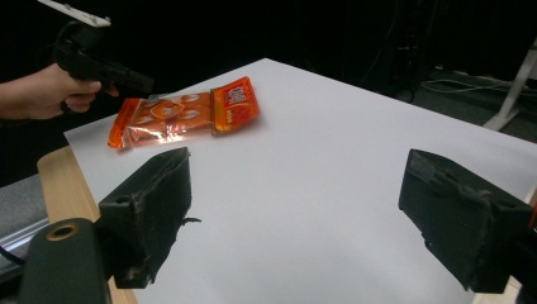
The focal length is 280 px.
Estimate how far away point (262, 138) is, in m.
0.448
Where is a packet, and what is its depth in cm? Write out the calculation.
Location: (157, 119)
Opposite edges: (111, 128), (256, 101)
Span in pixels = sqrt((256 - 111)**2 + (128 - 101)**2) = 147 px
Physical span ~ 25.8 cm
Depth = focal length * physical span / span in pixels = 280 * 25.8 / 147 = 49.1 cm
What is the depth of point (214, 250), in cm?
29.2
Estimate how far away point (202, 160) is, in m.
0.416
